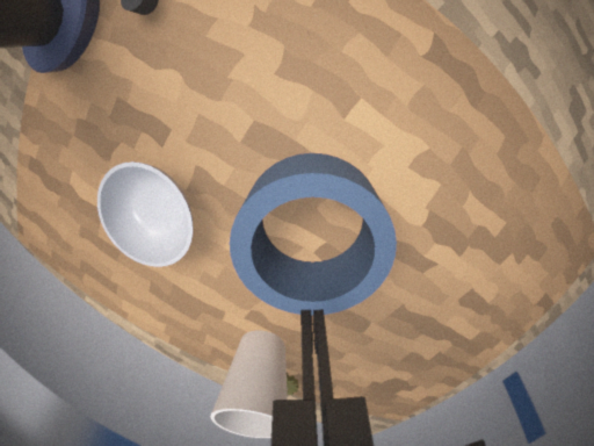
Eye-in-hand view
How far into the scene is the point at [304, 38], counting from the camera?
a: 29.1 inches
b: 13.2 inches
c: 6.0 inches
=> c
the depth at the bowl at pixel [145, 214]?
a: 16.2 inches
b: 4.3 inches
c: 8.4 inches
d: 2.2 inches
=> c
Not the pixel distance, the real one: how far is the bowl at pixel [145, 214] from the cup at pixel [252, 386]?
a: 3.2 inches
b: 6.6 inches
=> b
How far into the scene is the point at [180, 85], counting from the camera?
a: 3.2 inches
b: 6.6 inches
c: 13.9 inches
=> b
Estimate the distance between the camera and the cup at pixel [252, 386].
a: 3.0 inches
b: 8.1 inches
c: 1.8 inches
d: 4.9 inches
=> b
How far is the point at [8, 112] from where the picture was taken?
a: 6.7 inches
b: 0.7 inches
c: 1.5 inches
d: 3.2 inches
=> a
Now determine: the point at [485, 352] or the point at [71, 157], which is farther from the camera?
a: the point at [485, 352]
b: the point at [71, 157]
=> a
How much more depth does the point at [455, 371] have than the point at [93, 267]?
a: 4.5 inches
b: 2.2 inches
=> b
